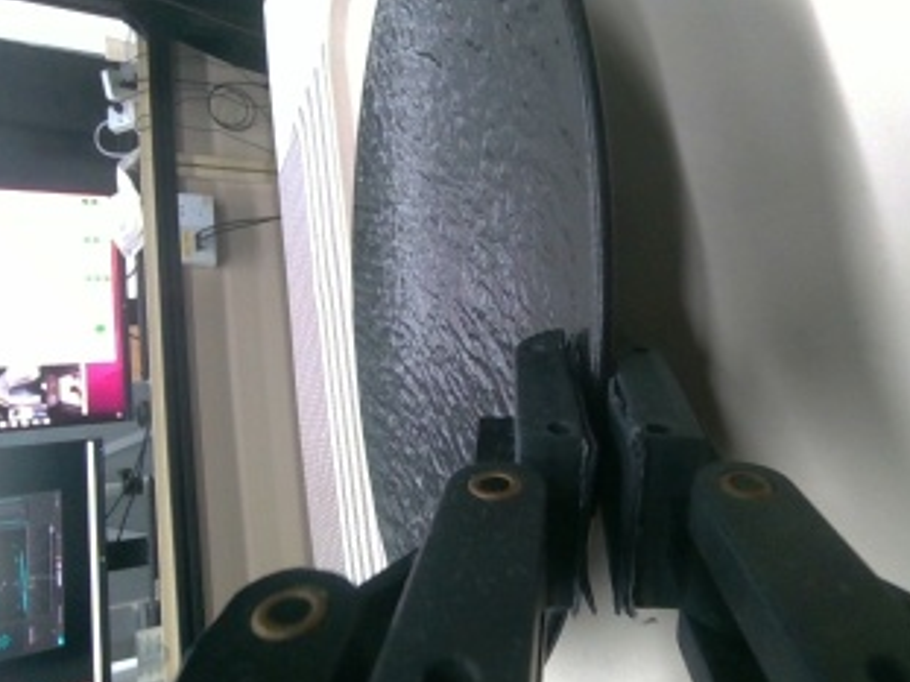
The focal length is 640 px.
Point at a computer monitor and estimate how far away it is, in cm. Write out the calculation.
Pixel: (39, 329)
Opposite edges: (35, 192), (42, 426)
Apparent size = √((42 - 35)² + (426 - 192)²) = 234 px
Actual size ≈ 59.9 cm
Depth = focal length × actual size / apparent size = 640 × 59.9 / 234 = 163.8 cm
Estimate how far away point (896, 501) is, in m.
0.092
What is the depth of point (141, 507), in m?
1.818
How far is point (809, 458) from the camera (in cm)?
10.5
